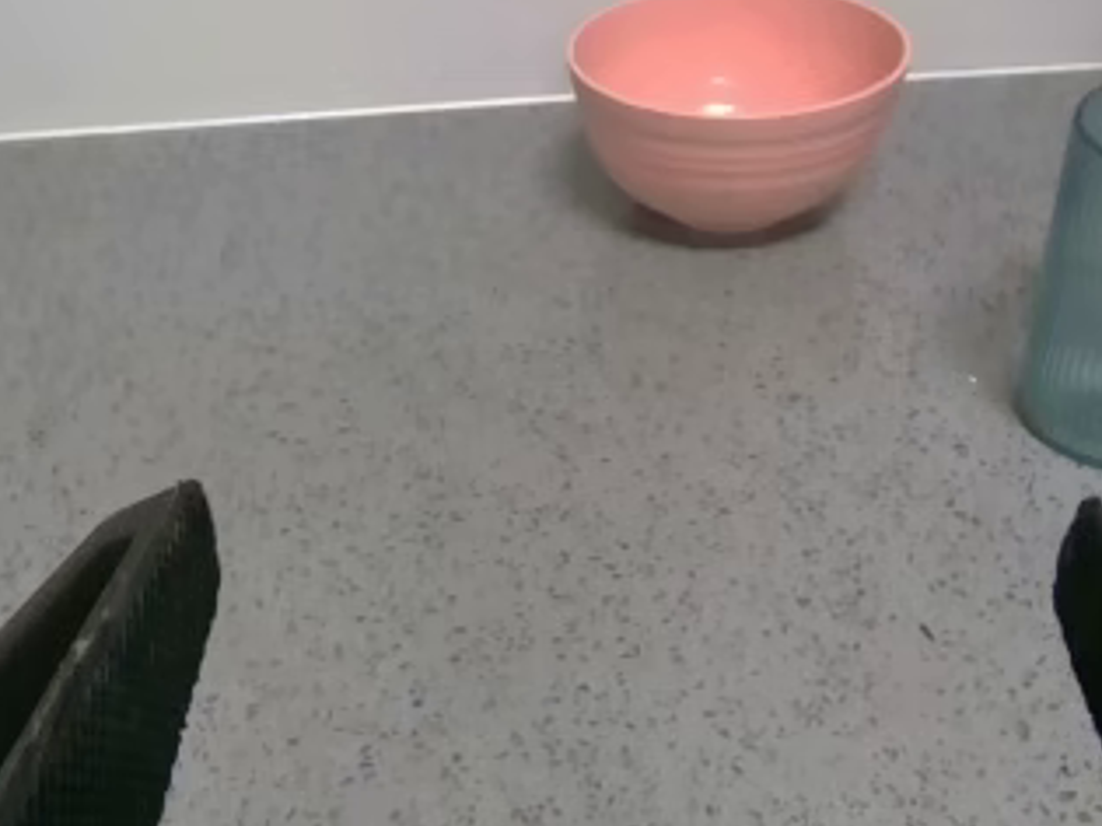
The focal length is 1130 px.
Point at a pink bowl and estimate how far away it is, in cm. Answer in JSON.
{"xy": [739, 75], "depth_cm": 54.7}
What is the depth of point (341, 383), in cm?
45.8
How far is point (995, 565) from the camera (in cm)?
36.7
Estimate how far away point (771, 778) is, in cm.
31.5
